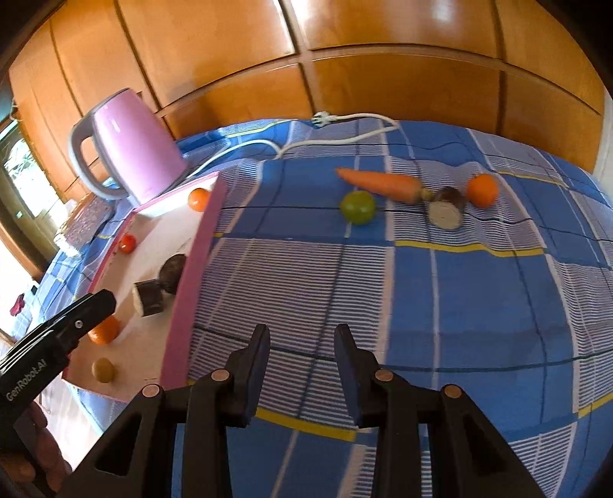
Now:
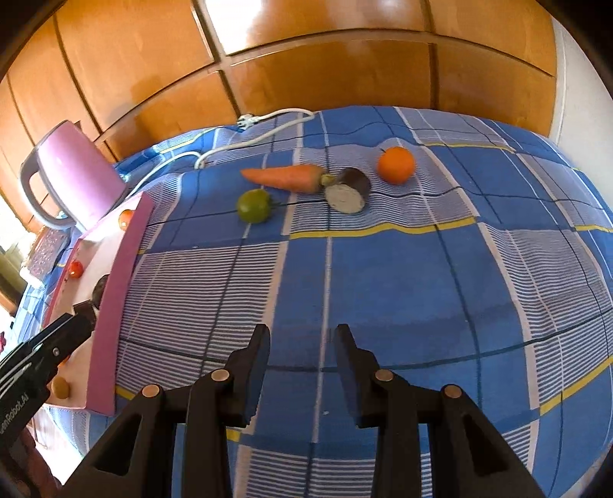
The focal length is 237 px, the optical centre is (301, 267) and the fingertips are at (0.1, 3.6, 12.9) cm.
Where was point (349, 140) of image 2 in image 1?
[433, 156]
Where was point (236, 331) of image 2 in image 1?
[351, 330]
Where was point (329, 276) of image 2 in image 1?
[436, 285]
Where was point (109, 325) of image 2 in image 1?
[187, 310]
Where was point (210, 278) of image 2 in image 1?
[313, 273]
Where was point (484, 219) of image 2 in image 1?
[549, 251]
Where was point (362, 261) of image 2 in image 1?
[462, 275]
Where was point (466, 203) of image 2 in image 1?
[536, 235]
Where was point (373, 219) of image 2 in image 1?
[466, 238]
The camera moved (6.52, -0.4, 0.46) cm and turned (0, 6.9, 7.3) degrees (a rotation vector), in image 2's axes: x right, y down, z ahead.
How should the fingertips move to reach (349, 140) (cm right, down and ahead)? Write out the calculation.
In image 1: (433, 156)
Lens distortion: too large to triangulate
Depth by eye ≈ 28.2 cm
Right of the camera ≈ 6.6 cm
Down from the camera ≈ -17.2 cm
From the fingertips = (right, down, depth) - fingertips = (6.6, -17.2, 28.2) - (0.1, 3.6, 12.9) = (6.5, -20.8, 15.3) cm
Would the fingertips close on that exact spot? no
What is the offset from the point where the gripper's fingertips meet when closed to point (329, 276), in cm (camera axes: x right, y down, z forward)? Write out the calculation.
In image 1: (436, 285)
Lens distortion: too large to triangulate
Depth by eye ≈ 16.8 cm
Right of the camera = (x - centre x) × depth / focal length = (329 - 301) × 16.8 / 237 = 2.0 cm
Down from the camera = (y - centre y) × depth / focal length = (276 - 267) × 16.8 / 237 = 0.6 cm
From the fingertips = (right, down, depth) - fingertips = (2.0, 0.6, 16.8) - (0.1, 3.6, 12.9) = (1.9, -3.0, 3.9) cm
Would the fingertips close on that exact spot? no
